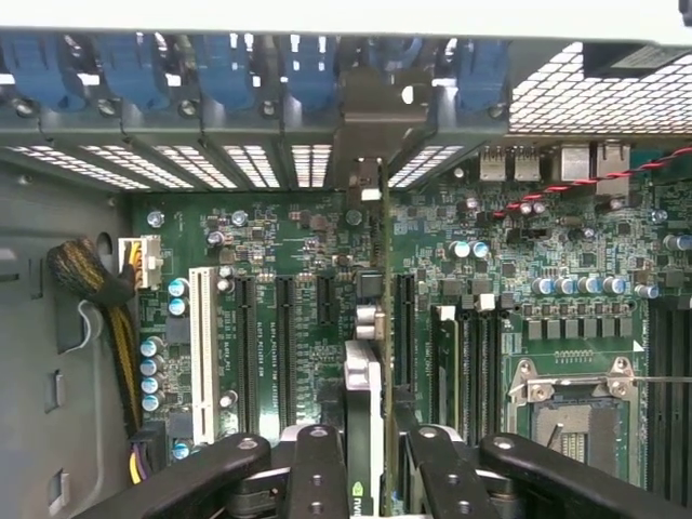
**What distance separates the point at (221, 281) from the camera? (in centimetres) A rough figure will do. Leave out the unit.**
21

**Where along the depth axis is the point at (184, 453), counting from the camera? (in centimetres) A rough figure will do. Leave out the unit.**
21

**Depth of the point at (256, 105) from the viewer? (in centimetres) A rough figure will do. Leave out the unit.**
11

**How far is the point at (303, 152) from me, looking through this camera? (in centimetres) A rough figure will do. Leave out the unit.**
14

